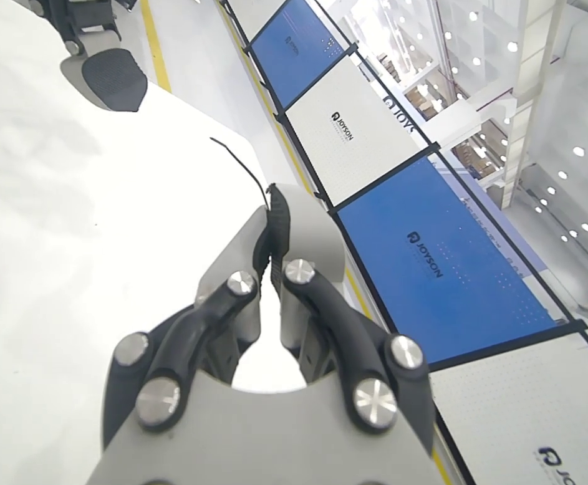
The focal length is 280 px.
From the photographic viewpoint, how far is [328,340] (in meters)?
0.078

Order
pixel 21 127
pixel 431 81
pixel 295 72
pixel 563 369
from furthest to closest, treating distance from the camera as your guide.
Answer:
pixel 431 81
pixel 295 72
pixel 563 369
pixel 21 127

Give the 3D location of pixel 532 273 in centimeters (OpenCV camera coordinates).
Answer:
(126.3, 14.7, 152.5)

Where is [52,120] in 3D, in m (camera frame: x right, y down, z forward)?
(-0.276, -0.140, 0.294)

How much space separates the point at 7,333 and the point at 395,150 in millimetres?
2344

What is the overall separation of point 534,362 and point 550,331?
172mm

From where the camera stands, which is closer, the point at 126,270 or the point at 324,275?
the point at 324,275

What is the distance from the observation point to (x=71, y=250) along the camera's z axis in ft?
0.875

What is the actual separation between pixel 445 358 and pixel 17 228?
6.375ft

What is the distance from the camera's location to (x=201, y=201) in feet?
1.402

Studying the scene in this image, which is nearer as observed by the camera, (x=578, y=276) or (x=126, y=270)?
(x=126, y=270)

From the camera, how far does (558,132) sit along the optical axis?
12.902 ft

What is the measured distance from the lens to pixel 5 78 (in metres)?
0.271

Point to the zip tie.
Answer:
[237,159]

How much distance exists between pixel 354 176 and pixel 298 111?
1049mm

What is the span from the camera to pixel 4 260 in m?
0.227

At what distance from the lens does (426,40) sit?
432.7cm

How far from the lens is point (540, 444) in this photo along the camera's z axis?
54.86 inches
